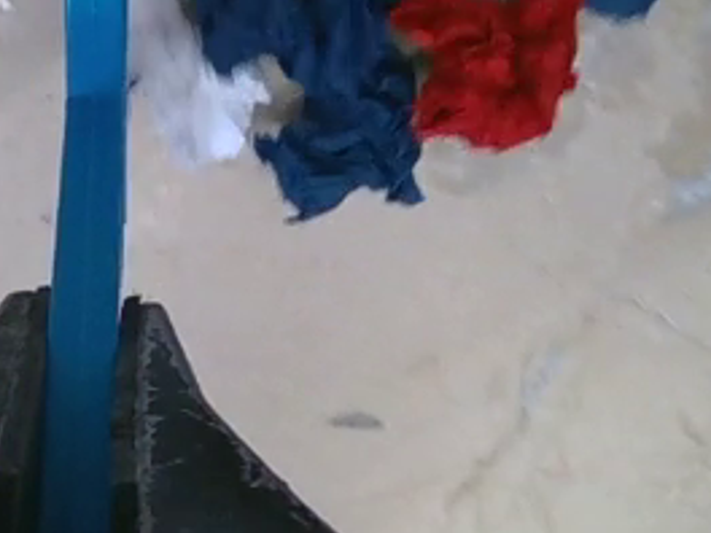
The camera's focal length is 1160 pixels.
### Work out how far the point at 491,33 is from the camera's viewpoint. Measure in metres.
0.26 meters

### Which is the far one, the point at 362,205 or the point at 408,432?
the point at 408,432

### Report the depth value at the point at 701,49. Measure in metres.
0.28 meters

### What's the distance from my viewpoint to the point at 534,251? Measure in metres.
0.31 meters

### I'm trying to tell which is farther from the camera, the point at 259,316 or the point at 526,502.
the point at 526,502

